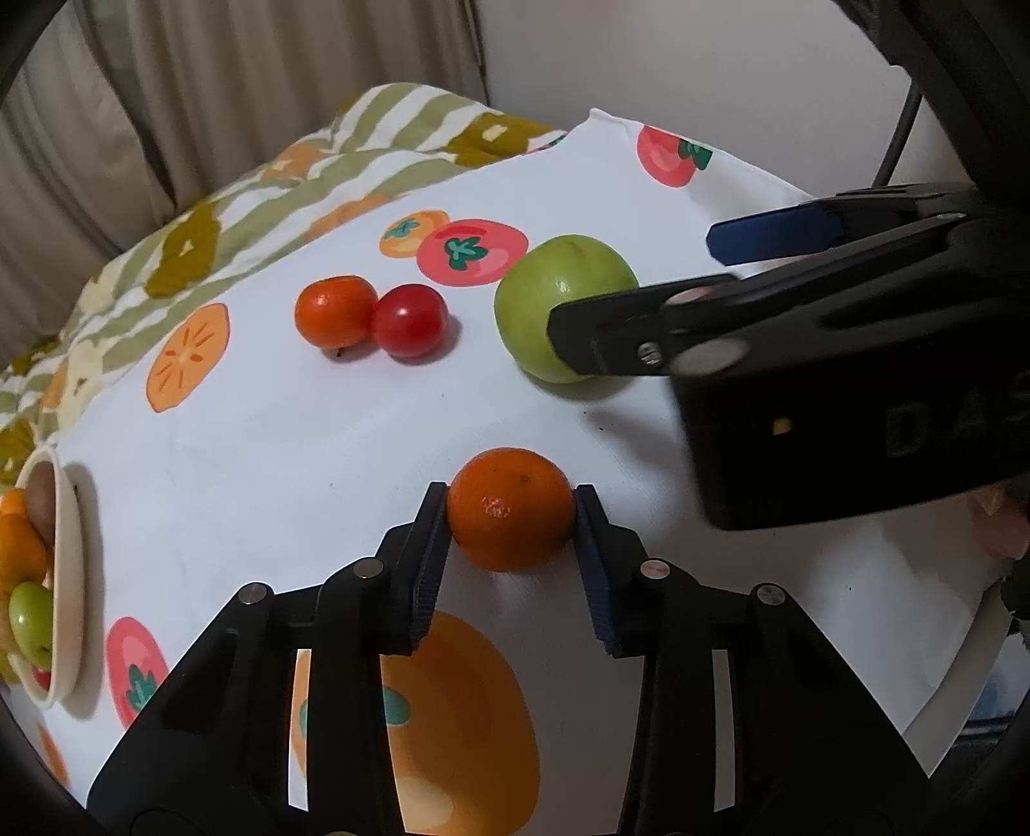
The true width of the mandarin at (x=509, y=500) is 34 mm.
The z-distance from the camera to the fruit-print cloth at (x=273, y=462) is 146 mm.
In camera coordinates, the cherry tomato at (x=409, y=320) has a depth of 152 mm.
